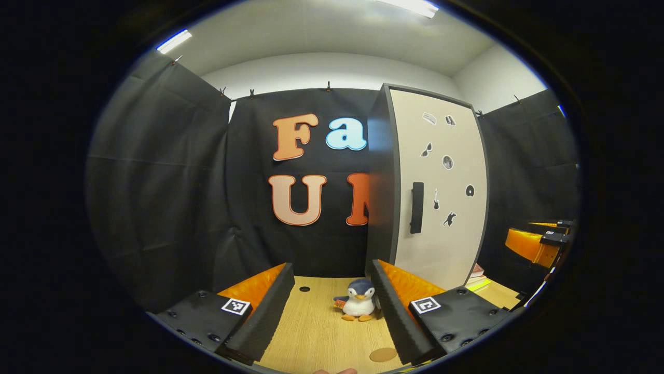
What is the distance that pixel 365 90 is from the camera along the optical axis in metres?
0.978

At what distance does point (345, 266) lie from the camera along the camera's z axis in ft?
3.002

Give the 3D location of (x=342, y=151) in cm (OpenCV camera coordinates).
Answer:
(6.7, -25.0, 93.8)

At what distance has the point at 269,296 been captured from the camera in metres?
0.085

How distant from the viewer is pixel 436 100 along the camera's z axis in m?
0.415

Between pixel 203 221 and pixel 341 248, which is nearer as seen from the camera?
pixel 203 221

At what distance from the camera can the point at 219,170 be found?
838 millimetres

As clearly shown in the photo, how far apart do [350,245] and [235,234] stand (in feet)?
2.307

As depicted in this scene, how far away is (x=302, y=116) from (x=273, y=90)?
386 mm

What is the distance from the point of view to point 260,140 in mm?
943

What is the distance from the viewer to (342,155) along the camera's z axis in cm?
93.8

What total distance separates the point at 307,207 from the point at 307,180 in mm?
173

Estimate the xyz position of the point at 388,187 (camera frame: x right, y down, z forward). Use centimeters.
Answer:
(17.7, -0.7, 49.3)

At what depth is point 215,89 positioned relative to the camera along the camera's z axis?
2.334 feet

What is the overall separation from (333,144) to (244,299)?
0.953m

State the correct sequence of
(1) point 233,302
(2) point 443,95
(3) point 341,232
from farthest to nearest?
(3) point 341,232 → (2) point 443,95 → (1) point 233,302

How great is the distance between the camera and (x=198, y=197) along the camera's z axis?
0.649m

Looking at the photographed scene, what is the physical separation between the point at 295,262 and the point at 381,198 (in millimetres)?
720

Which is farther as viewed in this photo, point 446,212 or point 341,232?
point 341,232

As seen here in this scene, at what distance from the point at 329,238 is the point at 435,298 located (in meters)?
0.890

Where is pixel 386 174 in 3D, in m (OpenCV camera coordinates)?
(0.177, -0.056, 0.505)

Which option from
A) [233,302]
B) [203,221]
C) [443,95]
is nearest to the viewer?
[233,302]

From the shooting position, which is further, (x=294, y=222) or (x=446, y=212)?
(x=294, y=222)
